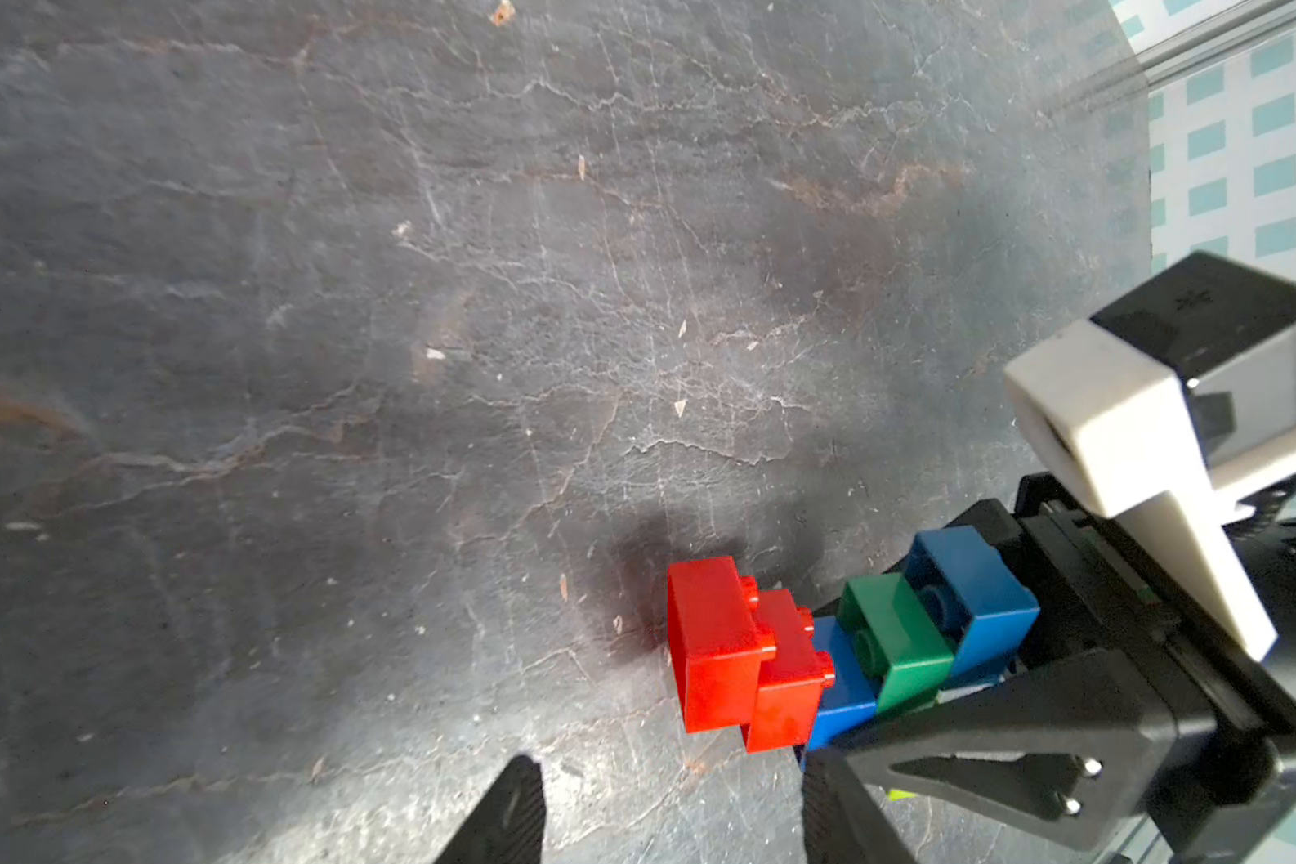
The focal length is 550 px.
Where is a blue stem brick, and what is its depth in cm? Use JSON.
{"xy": [842, 701], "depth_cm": 16.0}
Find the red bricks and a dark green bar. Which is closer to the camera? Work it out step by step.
Red bricks: pixel (735, 655), depth ≈ 13.8 cm
Dark green bar: pixel (893, 640), depth ≈ 16.0 cm
Comparison: 13.8 < 16.0
Closer to the camera: red bricks
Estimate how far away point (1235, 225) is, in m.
0.579
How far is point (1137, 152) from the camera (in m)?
0.569
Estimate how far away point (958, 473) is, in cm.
30.1
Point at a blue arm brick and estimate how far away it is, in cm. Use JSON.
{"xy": [975, 595], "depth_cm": 15.7}
